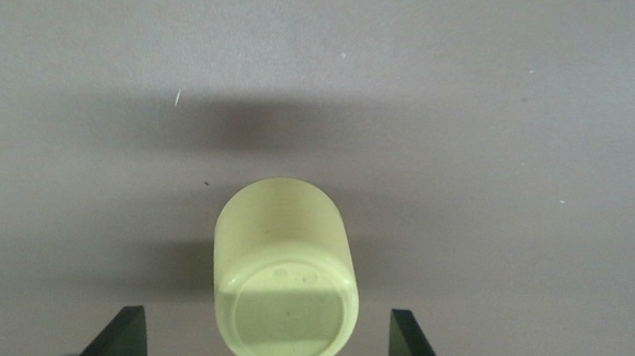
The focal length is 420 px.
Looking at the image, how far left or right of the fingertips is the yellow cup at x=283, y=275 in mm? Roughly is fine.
5 millimetres right

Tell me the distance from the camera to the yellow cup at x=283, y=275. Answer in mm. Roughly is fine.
154 millimetres

